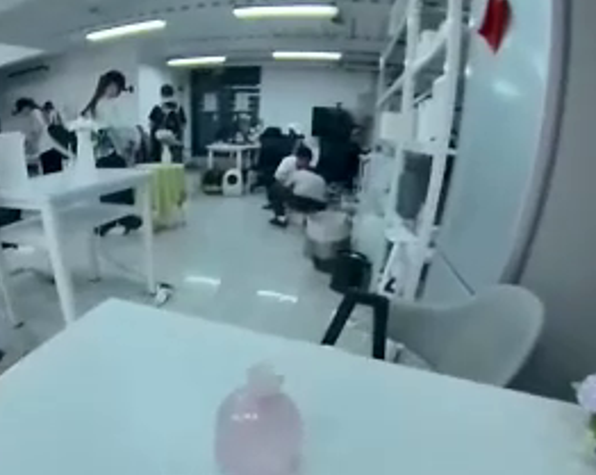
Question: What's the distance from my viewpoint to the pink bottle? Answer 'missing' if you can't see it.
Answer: It's roughly 0.24 metres from the lens.

